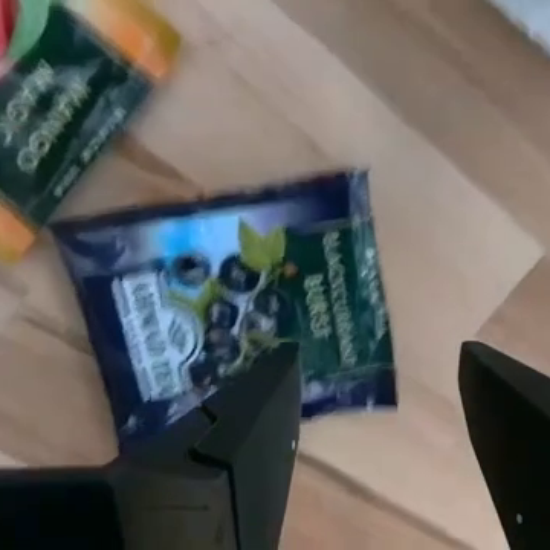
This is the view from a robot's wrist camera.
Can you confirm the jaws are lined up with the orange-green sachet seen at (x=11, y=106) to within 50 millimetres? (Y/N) N
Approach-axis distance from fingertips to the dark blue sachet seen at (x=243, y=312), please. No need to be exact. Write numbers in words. Twenty-six millimetres
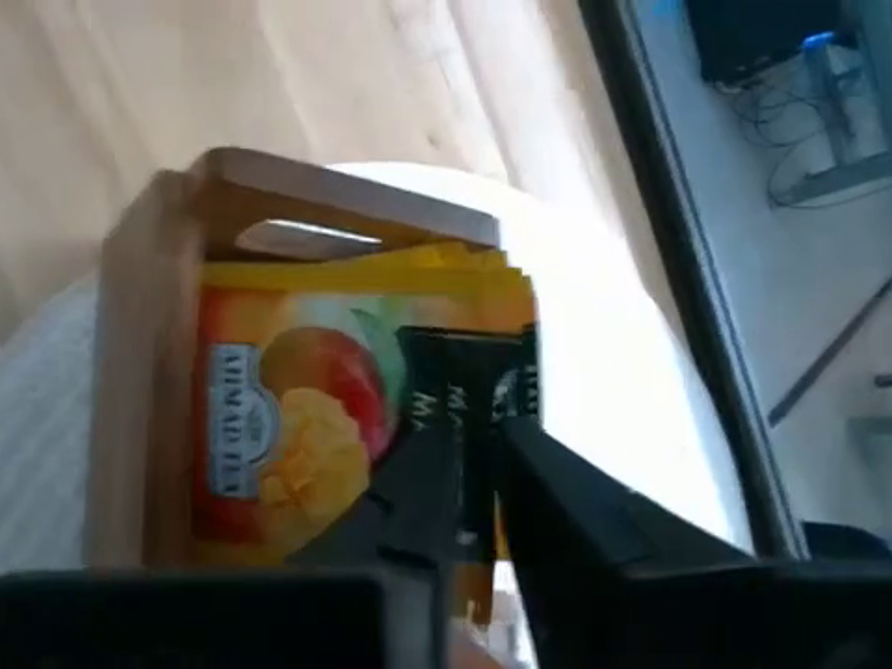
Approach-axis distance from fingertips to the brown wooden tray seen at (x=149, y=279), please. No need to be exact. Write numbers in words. Sixteen millimetres
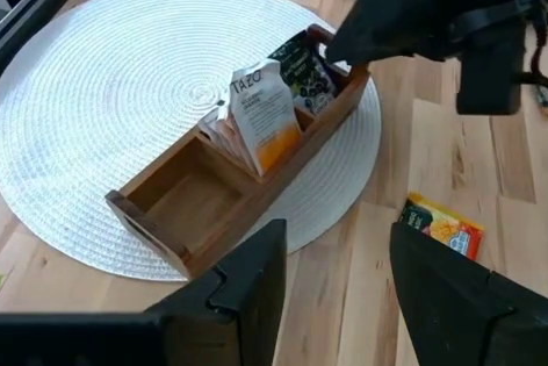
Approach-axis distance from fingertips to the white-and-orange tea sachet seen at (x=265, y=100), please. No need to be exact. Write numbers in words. Two hundred two millimetres
